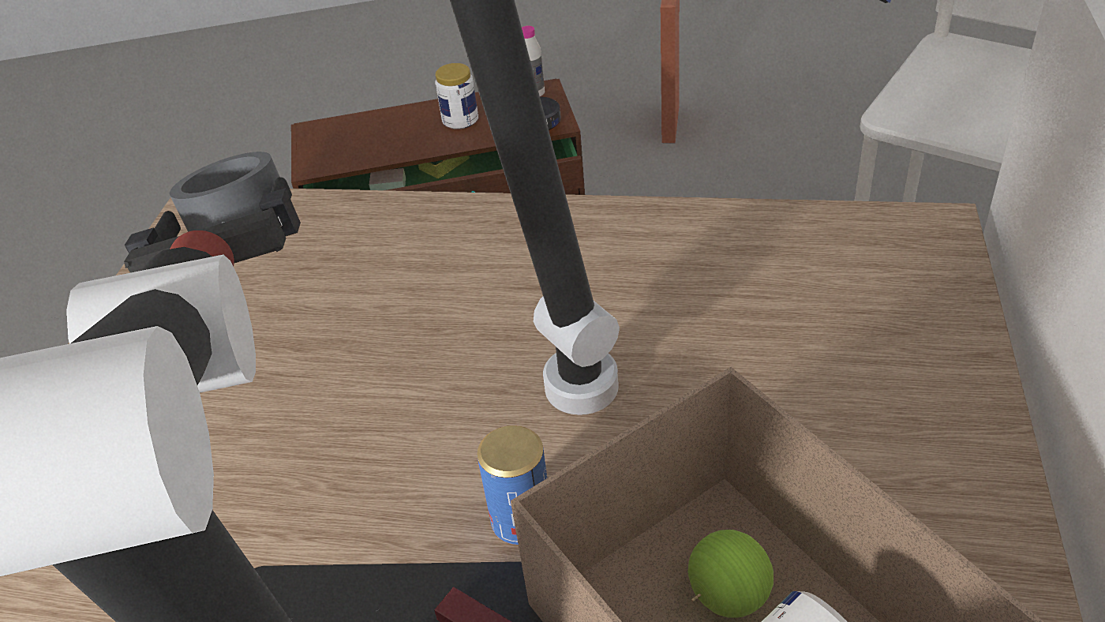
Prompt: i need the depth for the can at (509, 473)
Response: approx. 38.6 in

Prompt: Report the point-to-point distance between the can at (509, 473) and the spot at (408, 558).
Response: approx. 6.7 in

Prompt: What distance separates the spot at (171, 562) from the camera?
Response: approx. 19.2 in

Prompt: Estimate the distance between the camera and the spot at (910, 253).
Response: approx. 53.3 in

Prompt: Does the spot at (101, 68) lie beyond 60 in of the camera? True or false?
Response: true

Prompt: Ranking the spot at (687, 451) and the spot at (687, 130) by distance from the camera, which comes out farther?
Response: the spot at (687, 130)

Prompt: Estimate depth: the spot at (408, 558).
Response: approx. 41.8 in

